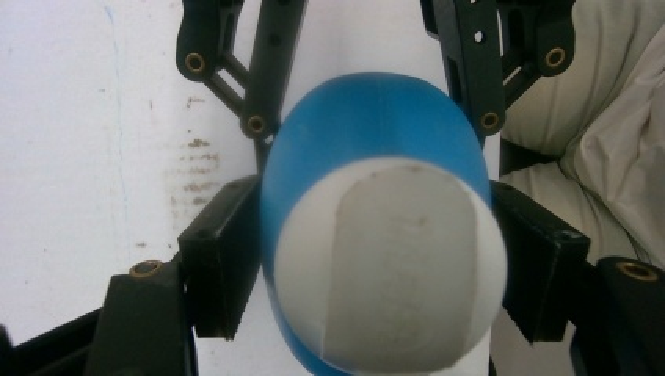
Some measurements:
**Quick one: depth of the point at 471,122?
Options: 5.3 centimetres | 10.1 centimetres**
10.1 centimetres

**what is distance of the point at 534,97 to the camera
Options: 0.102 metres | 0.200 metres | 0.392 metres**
0.392 metres

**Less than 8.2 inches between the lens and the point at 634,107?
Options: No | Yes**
No

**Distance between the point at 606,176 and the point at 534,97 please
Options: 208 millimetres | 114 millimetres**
114 millimetres

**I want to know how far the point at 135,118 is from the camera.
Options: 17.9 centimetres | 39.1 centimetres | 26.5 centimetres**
26.5 centimetres

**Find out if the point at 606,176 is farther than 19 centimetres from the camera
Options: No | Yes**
Yes

